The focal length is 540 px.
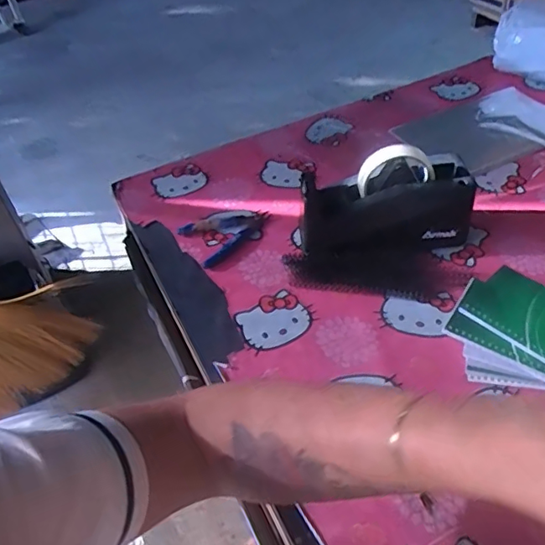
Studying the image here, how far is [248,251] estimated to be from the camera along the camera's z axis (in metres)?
0.69

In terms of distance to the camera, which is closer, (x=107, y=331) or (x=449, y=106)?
(x=449, y=106)

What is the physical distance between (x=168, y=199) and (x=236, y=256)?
182 mm

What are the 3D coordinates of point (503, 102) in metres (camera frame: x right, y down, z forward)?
(0.402, -0.296, 0.930)

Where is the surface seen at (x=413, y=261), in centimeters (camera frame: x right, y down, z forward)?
(17.3, -1.4, 65.6)

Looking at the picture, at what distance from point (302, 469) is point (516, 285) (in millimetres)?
342

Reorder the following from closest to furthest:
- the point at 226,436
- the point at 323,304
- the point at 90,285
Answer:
1. the point at 226,436
2. the point at 323,304
3. the point at 90,285

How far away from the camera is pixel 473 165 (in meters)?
0.78

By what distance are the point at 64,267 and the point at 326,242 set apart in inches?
63.54

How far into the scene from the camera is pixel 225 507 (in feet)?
4.39

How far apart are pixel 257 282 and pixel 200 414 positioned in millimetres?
336

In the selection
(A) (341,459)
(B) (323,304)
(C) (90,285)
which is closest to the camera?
(A) (341,459)

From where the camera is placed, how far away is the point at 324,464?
277 millimetres

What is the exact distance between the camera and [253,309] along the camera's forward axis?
626 millimetres

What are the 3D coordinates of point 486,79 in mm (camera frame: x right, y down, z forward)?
(397, -358, 991)

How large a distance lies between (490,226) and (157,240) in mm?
438

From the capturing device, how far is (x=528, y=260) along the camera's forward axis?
646mm

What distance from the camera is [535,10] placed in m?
0.94

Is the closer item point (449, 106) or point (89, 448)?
point (89, 448)

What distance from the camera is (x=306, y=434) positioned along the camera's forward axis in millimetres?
283

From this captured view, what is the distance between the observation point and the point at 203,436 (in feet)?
1.04

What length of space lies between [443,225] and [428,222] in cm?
2.0

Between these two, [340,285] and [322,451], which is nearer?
[322,451]
